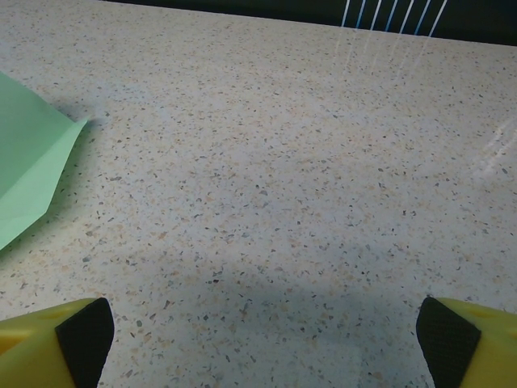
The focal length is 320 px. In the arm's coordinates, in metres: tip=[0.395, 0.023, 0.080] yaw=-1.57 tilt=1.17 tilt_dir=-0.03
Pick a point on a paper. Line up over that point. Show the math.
Paper: pixel (38, 137)
Spot straight below the gripper: (253, 370)
Error right in the image ≈ -0.154 m
Error up in the image ≈ 0.140 m
Image right, in the arm's axes = (cos(yaw), sin(yaw)) = (cos(-1.57), sin(-1.57)) = (0.001, -1.000)
Image up, in the arm's axes = (-sin(yaw), cos(yaw)) = (1.000, 0.001)
Move = error right * image right + error up * image up = -0.154 * (0.001, -1.000) + 0.140 * (1.000, 0.001) = (0.140, 0.154) m
Target = tip + move = (0.395, 0.023) + (0.140, 0.154) = (0.535, 0.177) m
Length of the move = sqrt(0.140^2 + 0.154^2) = 0.208 m
Lined up to begin with (within 0.02 m)? 0.208 >= 0.02, so no
